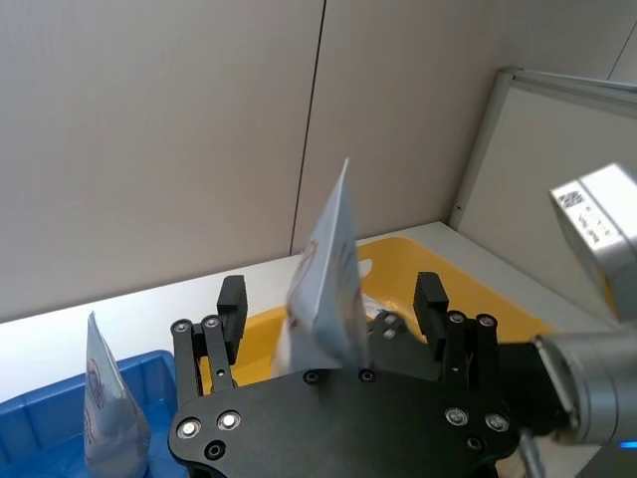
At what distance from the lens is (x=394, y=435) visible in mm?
116

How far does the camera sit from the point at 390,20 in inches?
23.67

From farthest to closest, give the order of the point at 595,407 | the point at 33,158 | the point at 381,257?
the point at 381,257, the point at 33,158, the point at 595,407

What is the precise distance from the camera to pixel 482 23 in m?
0.72

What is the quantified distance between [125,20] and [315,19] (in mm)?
243

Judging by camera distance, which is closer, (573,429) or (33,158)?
(573,429)

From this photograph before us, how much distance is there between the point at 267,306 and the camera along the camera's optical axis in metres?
0.62

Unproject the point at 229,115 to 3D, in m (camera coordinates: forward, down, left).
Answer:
(0.536, -0.171, 0.121)

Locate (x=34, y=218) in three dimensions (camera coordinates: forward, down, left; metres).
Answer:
(0.463, -0.026, 0.338)

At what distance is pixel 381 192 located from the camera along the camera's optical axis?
2.679 ft

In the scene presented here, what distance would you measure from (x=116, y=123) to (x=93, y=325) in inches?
10.80

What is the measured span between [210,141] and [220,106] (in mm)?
50

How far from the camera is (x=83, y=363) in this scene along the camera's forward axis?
0.47 metres

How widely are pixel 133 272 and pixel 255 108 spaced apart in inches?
11.79

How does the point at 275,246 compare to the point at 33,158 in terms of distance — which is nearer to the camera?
the point at 33,158

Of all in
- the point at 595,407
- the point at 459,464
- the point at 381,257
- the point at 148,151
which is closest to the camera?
the point at 459,464

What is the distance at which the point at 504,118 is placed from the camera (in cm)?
81.5

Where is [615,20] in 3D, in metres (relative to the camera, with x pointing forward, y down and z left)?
(0.932, -0.525, -0.713)

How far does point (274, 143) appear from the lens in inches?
23.71

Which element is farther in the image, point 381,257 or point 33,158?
point 381,257

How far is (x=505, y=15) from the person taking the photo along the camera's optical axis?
73.7 centimetres

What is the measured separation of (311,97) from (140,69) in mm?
245

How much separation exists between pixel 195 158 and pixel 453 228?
679 mm
